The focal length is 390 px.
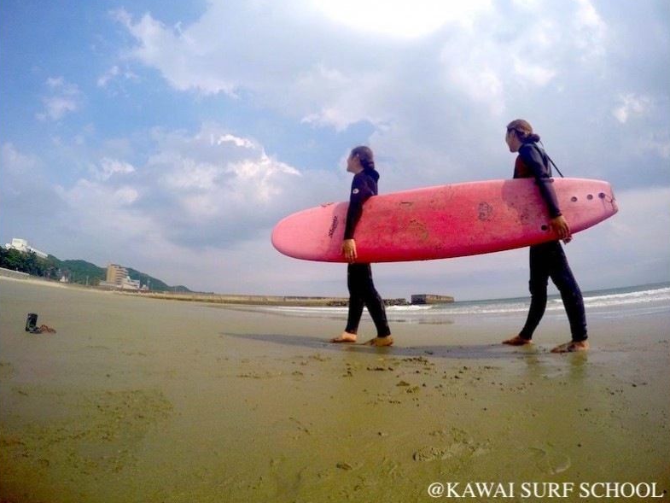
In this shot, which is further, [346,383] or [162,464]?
[346,383]

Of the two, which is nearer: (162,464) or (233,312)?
(162,464)

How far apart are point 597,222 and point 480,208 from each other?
40.4 inches

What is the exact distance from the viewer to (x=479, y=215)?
3704 mm

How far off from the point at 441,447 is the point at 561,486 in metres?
0.32

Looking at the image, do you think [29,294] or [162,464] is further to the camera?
[29,294]

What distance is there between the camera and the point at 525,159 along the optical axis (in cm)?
347

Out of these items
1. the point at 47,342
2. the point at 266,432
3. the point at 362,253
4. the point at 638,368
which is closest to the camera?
the point at 266,432

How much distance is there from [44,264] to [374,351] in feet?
262

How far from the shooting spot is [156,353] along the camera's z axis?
2.56 metres

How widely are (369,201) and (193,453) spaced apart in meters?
3.25

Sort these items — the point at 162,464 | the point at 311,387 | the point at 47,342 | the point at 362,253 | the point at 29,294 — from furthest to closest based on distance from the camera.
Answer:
1. the point at 29,294
2. the point at 362,253
3. the point at 47,342
4. the point at 311,387
5. the point at 162,464

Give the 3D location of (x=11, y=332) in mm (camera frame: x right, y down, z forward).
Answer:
(-2480, 623, 2968)

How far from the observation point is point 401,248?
12.5ft

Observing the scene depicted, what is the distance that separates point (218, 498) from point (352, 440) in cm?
46

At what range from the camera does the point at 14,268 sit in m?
53.2

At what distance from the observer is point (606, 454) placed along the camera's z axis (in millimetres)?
1106

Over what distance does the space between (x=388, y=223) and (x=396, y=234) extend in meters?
0.15

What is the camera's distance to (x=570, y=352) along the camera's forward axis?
114 inches

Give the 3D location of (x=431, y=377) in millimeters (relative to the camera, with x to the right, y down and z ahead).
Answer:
(533, 693, 2119)

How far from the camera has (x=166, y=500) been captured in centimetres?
88

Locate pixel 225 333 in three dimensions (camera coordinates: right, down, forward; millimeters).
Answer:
(-1163, 875, 4109)

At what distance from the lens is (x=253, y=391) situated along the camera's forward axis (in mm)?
1738
